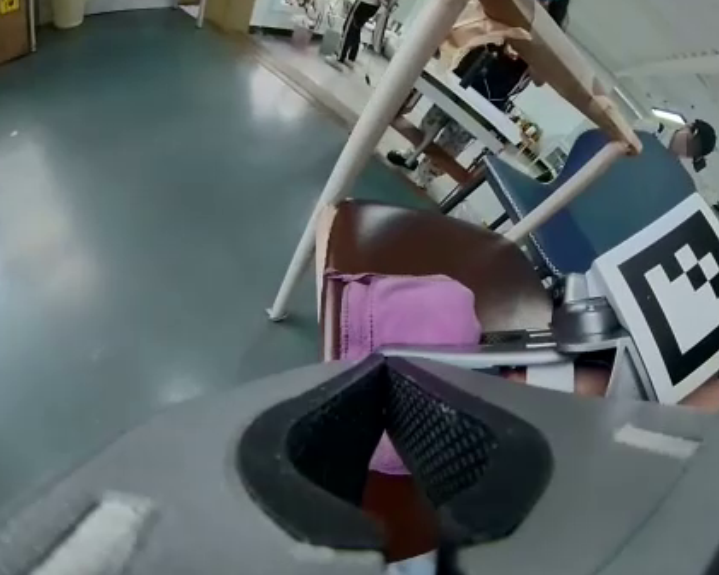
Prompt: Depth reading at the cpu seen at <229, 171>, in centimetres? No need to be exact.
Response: I'd need a view that shows the cpu, and this one doesn't.

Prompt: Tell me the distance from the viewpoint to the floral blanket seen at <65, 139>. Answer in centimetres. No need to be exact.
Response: This photo doesn't show any floral blanket.

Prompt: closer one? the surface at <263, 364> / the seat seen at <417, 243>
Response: The seat seen at <417, 243>

